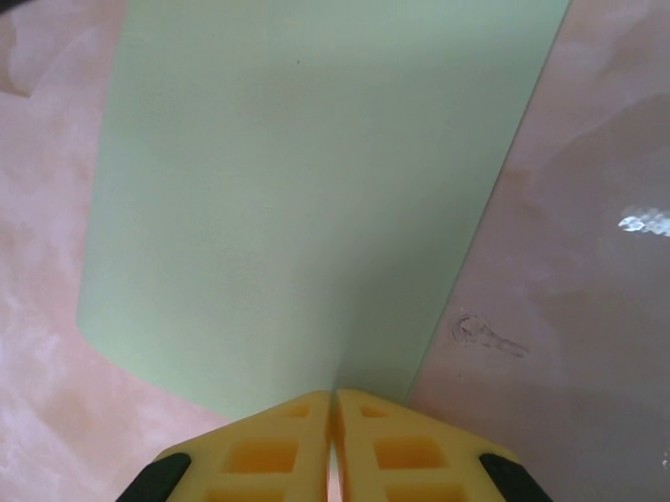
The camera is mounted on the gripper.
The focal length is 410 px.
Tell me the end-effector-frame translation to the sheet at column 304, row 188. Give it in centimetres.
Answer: left: 0.7 centimeters / up: 4.7 centimeters / forward: 1.7 centimeters
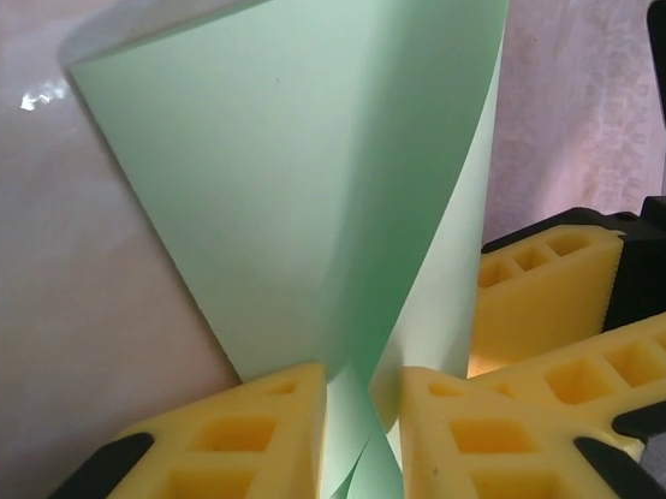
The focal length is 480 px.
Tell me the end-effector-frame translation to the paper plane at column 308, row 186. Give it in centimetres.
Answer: left: 1.0 centimeters / up: 4.0 centimeters / forward: 0.6 centimeters
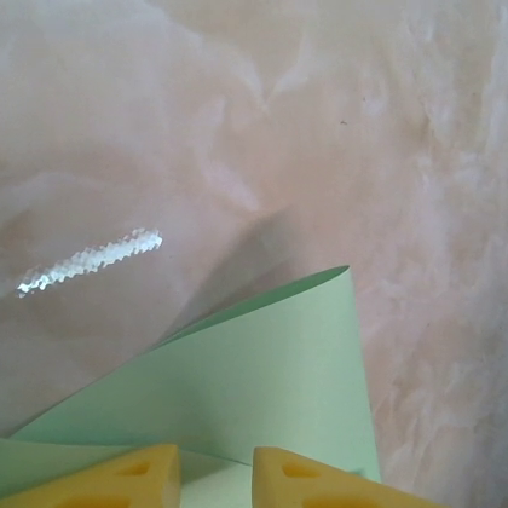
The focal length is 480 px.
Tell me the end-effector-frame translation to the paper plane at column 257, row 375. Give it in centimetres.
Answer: right: 0.9 centimeters / up: 1.1 centimeters / forward: 1.6 centimeters
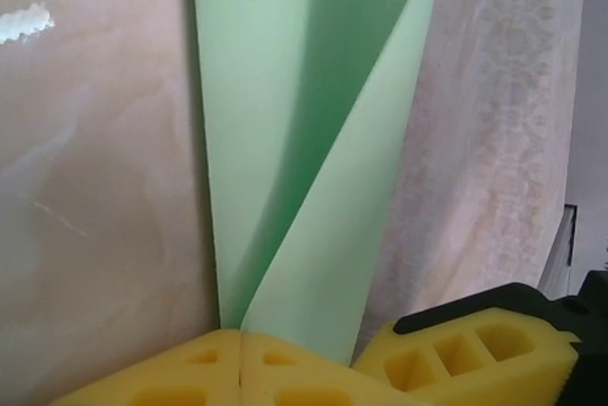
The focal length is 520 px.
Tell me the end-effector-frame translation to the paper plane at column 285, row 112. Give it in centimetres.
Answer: right: 0.8 centimeters / up: 3.9 centimeters / forward: 2.3 centimeters
